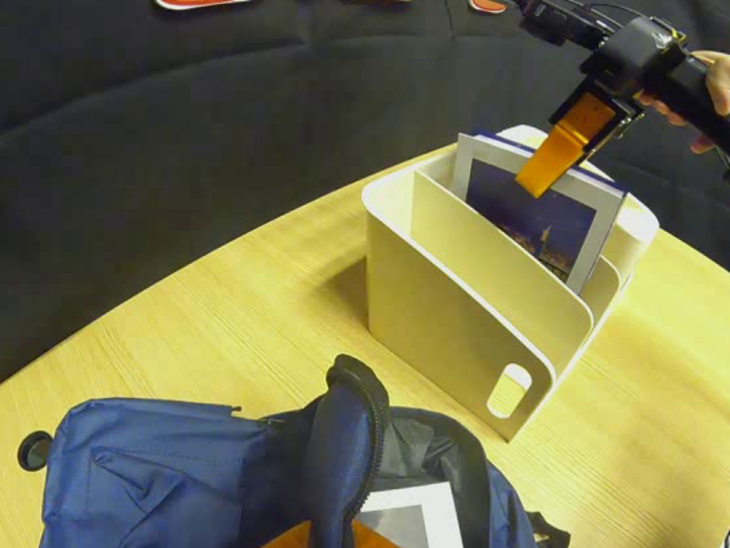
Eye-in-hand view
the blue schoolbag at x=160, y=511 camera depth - 9.2 in
